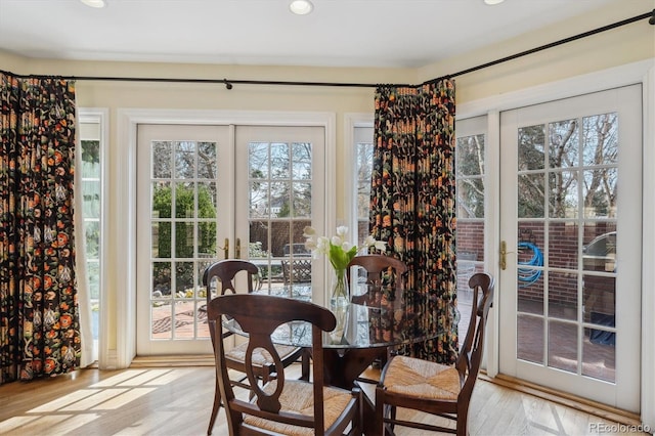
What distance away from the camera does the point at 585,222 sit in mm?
2285

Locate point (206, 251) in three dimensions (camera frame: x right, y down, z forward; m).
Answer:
(-1.08, 0.30, 2.99)

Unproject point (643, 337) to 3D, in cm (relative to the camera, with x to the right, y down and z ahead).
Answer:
(191, 72, 203)

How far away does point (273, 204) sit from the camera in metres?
3.00

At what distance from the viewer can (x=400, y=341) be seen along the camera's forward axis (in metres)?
1.46

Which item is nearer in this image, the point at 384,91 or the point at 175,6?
the point at 175,6

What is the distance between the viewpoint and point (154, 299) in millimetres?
2979

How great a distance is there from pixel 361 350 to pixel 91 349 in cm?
239

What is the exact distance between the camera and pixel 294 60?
283cm

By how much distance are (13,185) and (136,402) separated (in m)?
1.88

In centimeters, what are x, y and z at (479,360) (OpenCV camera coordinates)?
(68, 64, 150)

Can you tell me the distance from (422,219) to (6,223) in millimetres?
3222

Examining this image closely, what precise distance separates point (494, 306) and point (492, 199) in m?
0.85

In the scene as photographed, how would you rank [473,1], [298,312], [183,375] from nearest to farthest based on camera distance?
[298,312] < [473,1] < [183,375]

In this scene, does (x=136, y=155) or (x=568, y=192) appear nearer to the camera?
(x=568, y=192)

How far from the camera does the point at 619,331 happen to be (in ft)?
7.07

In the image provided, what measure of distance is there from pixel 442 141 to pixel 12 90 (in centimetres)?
334

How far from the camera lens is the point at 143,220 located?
9.66 feet

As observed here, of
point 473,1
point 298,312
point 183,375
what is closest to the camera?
point 298,312

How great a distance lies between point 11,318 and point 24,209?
2.78 feet

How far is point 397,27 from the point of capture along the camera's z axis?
2.36 meters

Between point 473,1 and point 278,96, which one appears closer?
point 473,1

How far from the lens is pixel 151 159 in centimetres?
295
